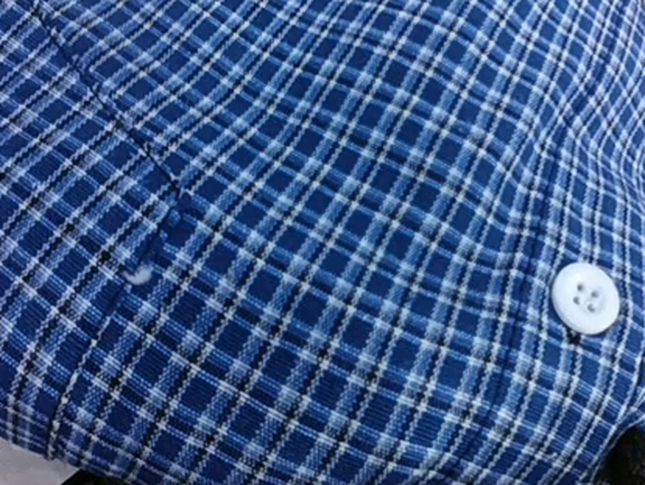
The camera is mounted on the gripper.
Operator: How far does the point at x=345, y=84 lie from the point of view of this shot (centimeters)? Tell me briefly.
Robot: About 9.6 cm from the camera.
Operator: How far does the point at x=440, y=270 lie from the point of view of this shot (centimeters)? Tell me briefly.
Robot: About 8.5 cm from the camera.
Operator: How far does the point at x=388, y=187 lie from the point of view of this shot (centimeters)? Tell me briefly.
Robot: About 8.9 cm from the camera.
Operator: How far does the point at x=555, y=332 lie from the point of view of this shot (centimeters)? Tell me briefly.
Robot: About 8.2 cm from the camera.
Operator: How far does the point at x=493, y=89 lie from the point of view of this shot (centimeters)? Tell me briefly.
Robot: About 9.5 cm from the camera.
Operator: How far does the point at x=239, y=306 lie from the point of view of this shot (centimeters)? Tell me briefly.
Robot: About 7.7 cm from the camera.
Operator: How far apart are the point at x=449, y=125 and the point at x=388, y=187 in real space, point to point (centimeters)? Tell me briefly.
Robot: Best guess: 1.6 cm.
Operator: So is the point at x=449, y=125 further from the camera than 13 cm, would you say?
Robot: No.
